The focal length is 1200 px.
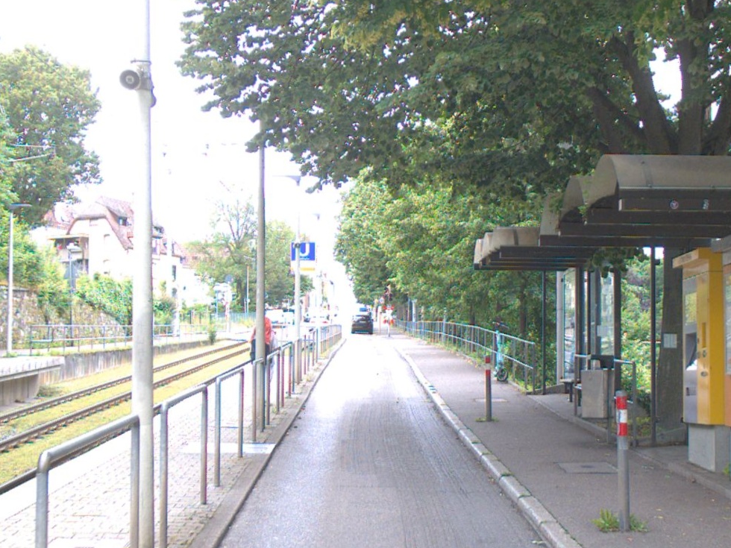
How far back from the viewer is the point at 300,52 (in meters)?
14.6

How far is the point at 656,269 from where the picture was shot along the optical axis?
13.9m

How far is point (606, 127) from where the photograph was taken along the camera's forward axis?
1558 centimetres

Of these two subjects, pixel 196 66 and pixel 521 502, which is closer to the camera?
pixel 521 502

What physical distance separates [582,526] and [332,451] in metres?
5.61

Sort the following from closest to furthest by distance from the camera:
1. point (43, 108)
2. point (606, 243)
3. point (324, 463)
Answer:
point (324, 463) < point (606, 243) < point (43, 108)

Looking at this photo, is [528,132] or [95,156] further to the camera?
[95,156]

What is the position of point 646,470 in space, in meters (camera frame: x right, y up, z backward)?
(2.73, -1.82, -11.59)

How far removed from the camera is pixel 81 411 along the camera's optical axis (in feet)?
99.9

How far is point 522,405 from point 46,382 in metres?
20.8

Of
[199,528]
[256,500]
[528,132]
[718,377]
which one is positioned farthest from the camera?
[528,132]

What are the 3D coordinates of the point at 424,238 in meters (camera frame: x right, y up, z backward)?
(1.86, 1.07, -37.96)

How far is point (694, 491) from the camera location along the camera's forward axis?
10.1 m

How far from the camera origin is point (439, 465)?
42.0ft

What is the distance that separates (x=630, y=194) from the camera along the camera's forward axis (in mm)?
9491

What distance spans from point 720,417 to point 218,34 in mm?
7432

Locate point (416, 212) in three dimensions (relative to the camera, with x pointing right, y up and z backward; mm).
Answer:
(1662, 1872, -38922)

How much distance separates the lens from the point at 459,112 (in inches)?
812

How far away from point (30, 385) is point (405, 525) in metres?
27.5

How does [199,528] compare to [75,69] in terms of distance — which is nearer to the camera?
[199,528]

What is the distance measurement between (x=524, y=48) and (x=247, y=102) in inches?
132

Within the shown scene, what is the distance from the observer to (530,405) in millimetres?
19887

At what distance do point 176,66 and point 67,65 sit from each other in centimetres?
5452
